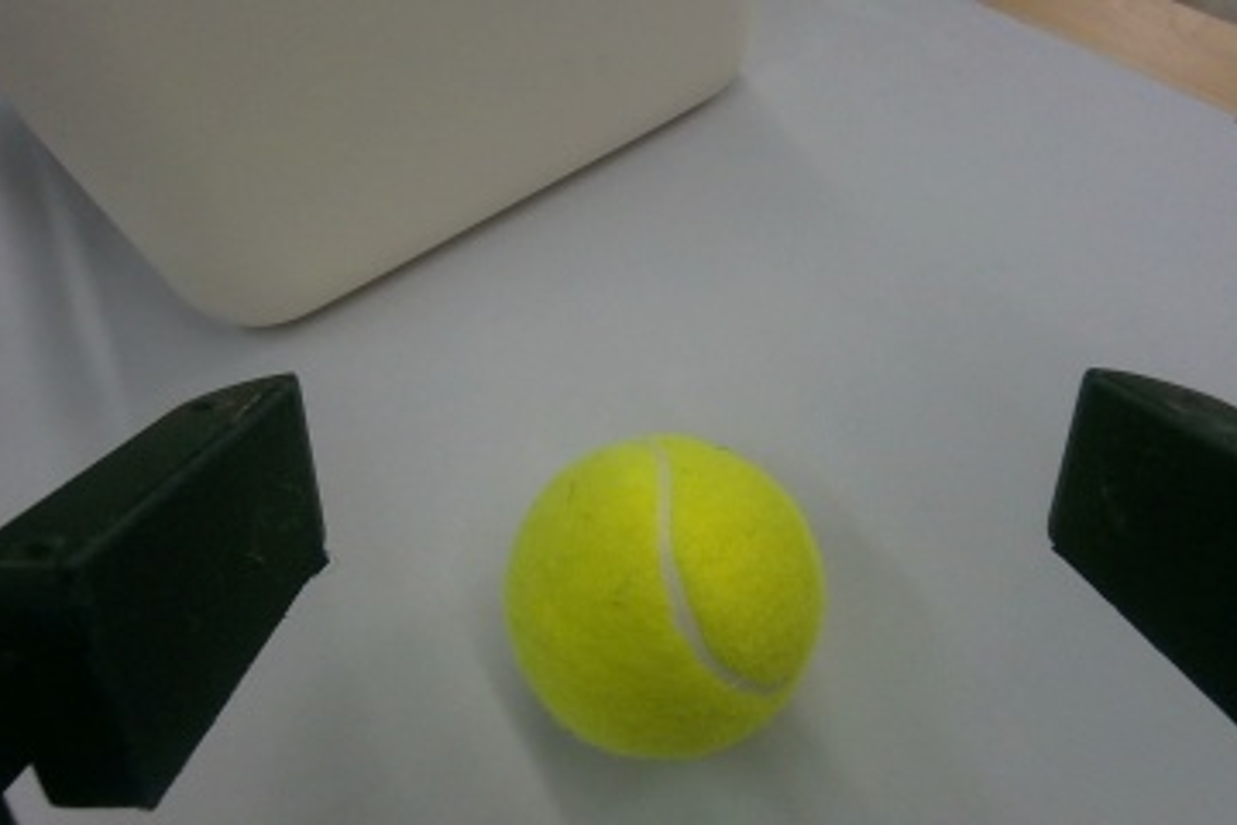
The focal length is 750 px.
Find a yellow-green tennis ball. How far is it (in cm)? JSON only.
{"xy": [664, 579], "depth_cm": 13.1}
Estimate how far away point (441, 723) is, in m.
0.179
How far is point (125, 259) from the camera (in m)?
0.289
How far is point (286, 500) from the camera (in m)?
0.085
